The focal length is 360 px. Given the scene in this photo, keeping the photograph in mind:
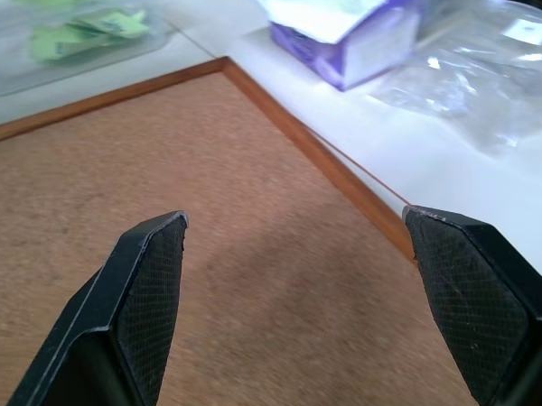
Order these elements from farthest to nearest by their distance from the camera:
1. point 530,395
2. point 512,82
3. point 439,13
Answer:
point 439,13, point 512,82, point 530,395

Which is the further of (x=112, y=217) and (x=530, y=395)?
(x=112, y=217)

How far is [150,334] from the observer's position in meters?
0.071

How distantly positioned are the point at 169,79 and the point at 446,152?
0.252 m

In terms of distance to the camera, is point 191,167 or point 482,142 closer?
point 191,167

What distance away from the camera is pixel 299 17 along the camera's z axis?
30.9cm

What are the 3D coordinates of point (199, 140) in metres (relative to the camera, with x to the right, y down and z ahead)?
(-0.057, -0.050, 0.281)

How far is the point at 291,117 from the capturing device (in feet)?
0.982

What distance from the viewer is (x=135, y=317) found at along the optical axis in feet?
0.212

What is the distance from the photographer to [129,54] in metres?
0.373

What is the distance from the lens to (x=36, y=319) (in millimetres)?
184

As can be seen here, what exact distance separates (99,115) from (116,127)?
0.024 meters

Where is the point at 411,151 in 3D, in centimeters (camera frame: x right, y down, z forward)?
(11.6, -4.3, 29.8)

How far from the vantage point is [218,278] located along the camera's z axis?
0.204 metres

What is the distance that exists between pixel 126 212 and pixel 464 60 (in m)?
0.353

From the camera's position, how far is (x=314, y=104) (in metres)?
0.335

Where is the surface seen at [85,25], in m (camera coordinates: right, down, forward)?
(-0.205, -0.196, 0.385)

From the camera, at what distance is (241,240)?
0.727 ft

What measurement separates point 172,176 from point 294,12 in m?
0.185

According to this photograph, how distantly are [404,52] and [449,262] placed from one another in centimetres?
32.0

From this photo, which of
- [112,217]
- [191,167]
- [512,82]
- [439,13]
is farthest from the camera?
[439,13]

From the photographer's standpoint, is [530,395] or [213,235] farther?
[213,235]

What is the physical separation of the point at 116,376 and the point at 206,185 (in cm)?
19.5
